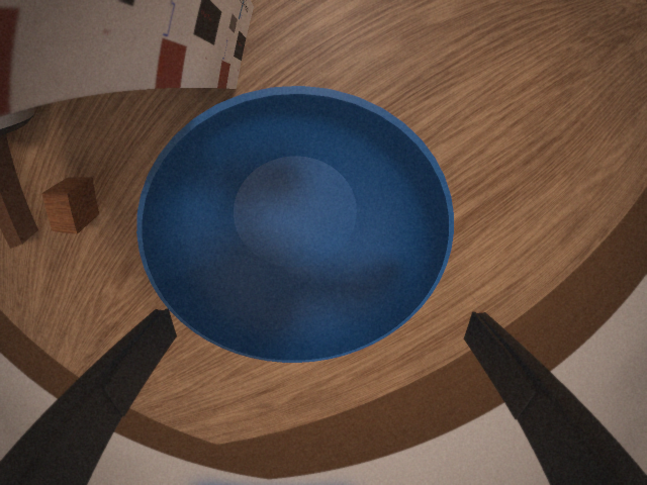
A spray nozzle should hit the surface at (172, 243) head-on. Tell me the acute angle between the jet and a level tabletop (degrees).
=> 26 degrees
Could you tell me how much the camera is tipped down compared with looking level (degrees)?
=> 58 degrees
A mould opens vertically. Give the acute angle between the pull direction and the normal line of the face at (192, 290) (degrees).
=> 69 degrees
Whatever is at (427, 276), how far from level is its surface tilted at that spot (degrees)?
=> 84 degrees
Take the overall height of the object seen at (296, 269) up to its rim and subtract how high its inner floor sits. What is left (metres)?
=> 0.051 m
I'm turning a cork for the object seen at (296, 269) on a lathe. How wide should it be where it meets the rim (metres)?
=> 0.141 m
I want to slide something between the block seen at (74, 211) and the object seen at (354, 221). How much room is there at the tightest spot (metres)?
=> 0.072 m
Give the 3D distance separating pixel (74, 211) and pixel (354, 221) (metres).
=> 0.180 m
